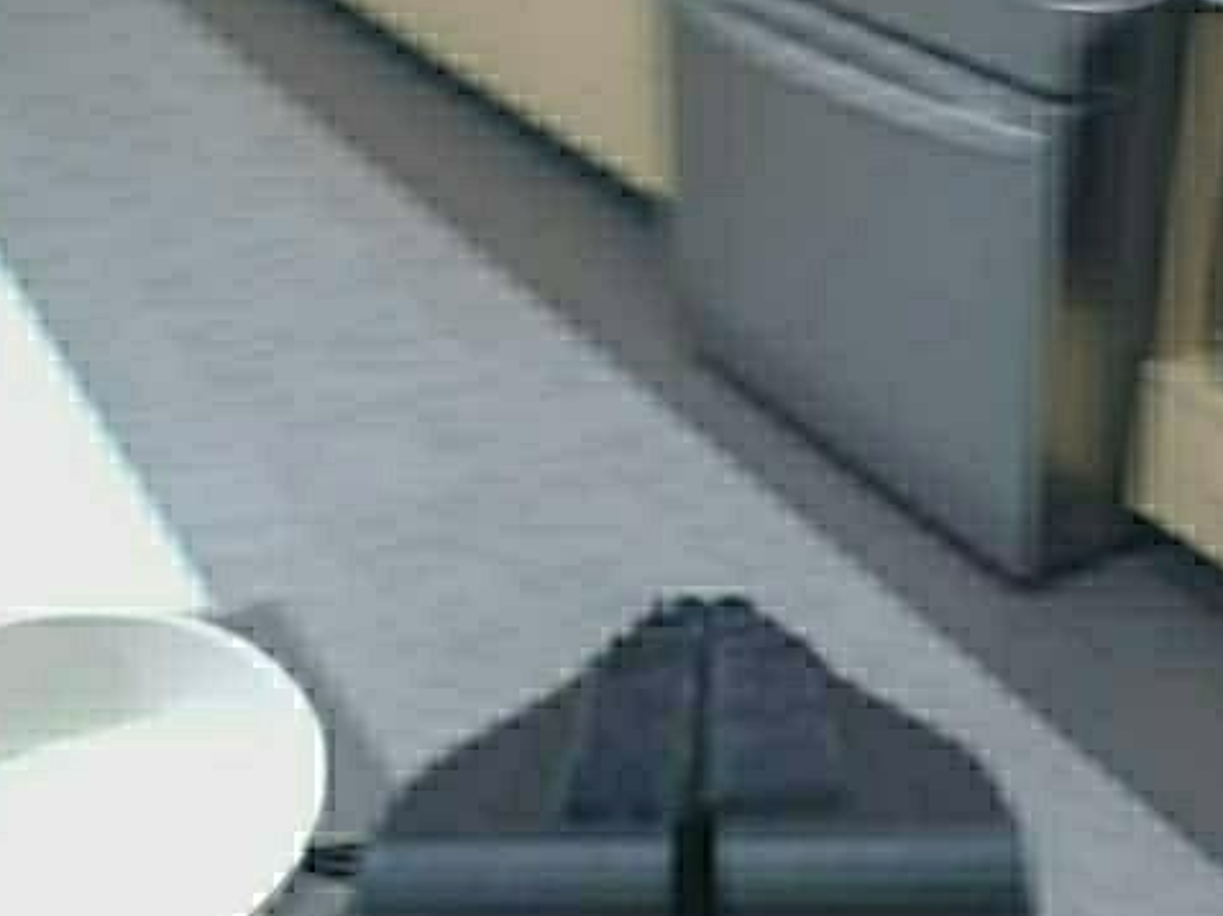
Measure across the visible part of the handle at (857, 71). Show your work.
Physical span ≈ 8.0 cm
Edges: (844, 103), (873, 37)
Span in the image = √((873 − 844)² + (103 − 37)²) = 72 px
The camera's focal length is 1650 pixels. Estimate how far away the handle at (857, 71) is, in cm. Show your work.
Distance from the camera = focal length × physical span ÷ span in the image = 1650 × 8.0 ÷ 72 = 183.3 cm
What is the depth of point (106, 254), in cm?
289.7
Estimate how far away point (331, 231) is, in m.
2.952
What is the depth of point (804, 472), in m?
2.187
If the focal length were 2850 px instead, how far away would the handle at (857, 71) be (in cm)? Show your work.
Distance from the camera = focal length × physical span ÷ span in the image = 2850 × 8.0 ÷ 72 = 316.7 cm
